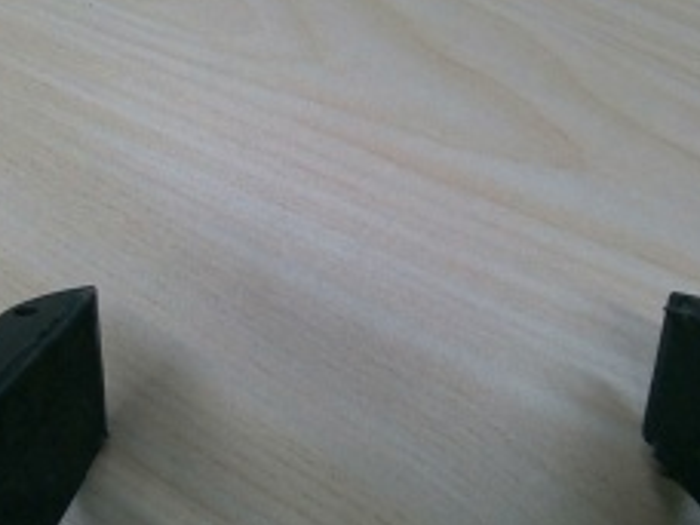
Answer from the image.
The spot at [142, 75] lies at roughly 134 millimeters from the camera.
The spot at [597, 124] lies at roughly 133 millimeters from the camera.
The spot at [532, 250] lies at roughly 118 millimeters from the camera.
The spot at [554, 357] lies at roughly 108 millimeters from the camera.
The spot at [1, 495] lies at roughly 61 millimeters from the camera.
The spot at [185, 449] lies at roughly 97 millimeters from the camera.
